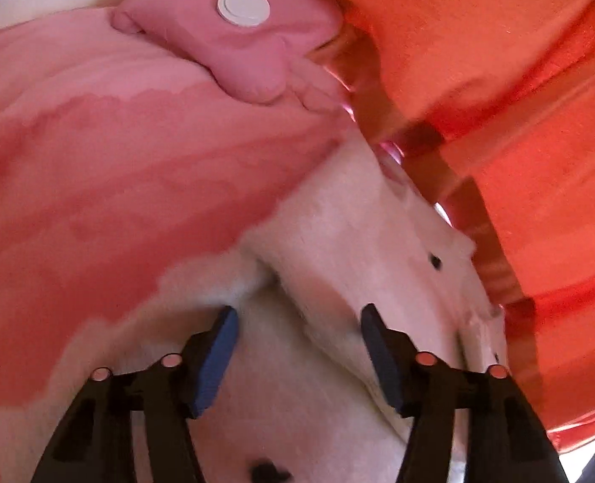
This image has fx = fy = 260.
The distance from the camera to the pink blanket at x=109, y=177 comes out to 0.12 meters.
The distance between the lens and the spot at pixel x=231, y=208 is 0.16 meters.
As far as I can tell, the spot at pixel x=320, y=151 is 0.24 meters from the camera.
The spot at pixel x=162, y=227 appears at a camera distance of 0.13 meters.
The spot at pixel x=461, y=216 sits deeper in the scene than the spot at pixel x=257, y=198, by 0.15 meters.
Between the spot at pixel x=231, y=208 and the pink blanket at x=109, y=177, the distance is 0.08 meters.
